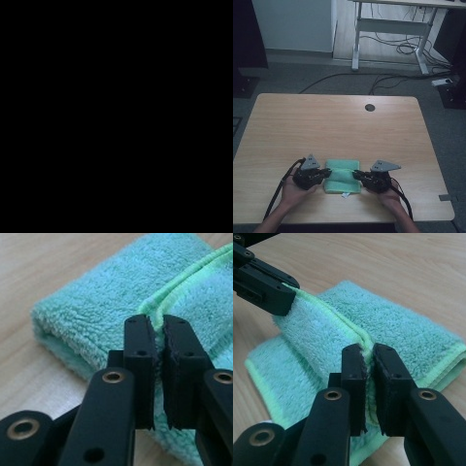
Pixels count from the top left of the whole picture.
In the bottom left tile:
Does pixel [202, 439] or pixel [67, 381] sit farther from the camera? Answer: pixel [67, 381]
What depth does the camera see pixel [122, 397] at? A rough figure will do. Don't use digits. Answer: sixty-eight millimetres
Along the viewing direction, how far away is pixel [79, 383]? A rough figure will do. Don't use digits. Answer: one hundred forty-five millimetres
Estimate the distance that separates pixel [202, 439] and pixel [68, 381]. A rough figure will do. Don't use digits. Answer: eighty-seven millimetres
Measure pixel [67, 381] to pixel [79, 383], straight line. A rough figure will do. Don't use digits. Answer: seven millimetres
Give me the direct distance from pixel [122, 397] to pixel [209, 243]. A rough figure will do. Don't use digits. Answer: two hundred two millimetres
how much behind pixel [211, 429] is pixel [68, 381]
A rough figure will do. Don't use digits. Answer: seventy-four millimetres
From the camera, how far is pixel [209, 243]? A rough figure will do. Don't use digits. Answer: two hundred twenty-one millimetres
